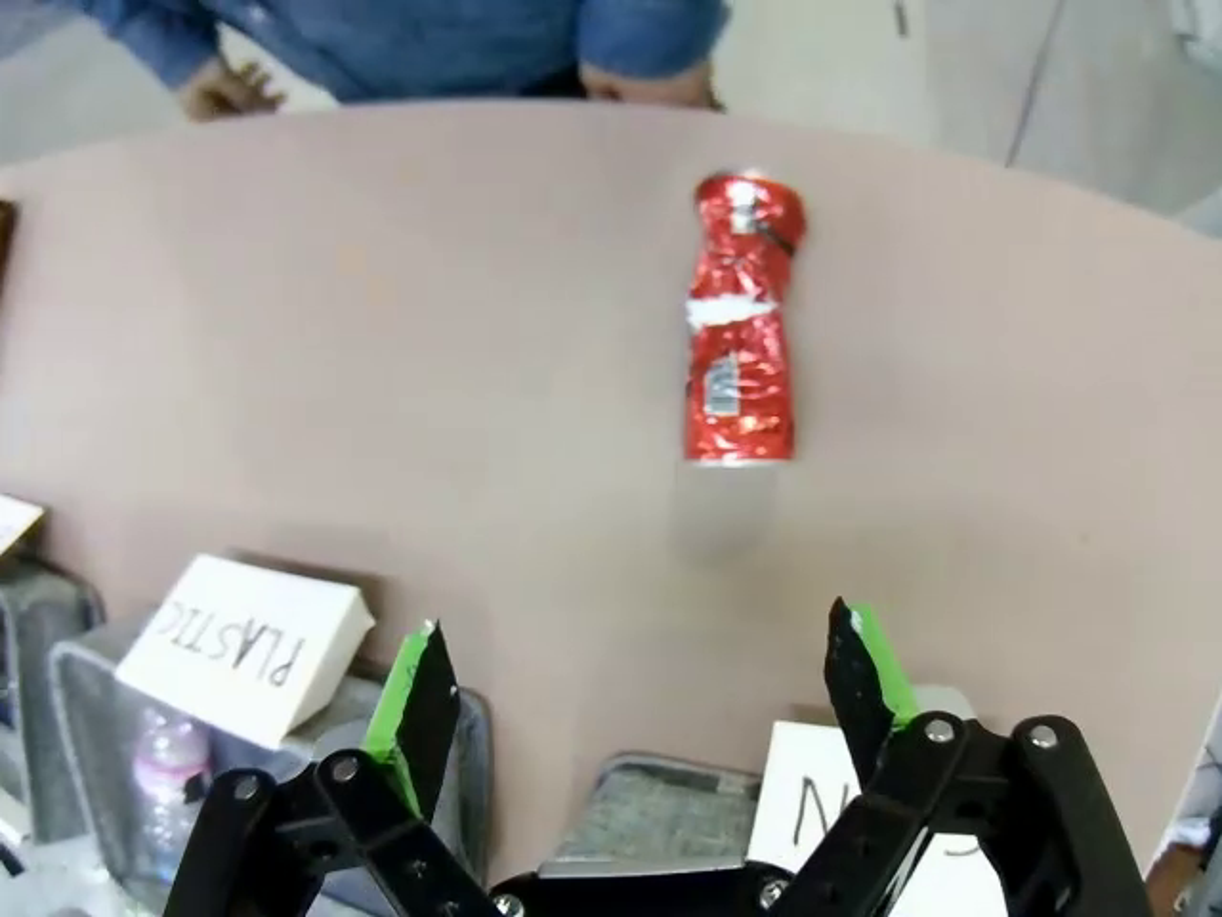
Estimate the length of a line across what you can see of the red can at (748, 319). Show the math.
Physical size ≈ 4.3 cm
Edges: (687, 316), (783, 321)
Size in the image = sqrt((783 - 687)^2 + (321 - 316)^2) = 96 px
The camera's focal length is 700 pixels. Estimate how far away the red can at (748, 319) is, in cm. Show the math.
Depth = focal length * physical size / size in the image = 700 * 4.3 / 96 = 31.4 cm
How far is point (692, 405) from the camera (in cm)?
29.9
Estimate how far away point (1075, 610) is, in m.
0.303
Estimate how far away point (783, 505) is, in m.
0.335
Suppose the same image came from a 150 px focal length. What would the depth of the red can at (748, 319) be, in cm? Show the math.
Depth = focal length * physical size / size in the image = 150 * 4.3 / 96 = 6.7 cm
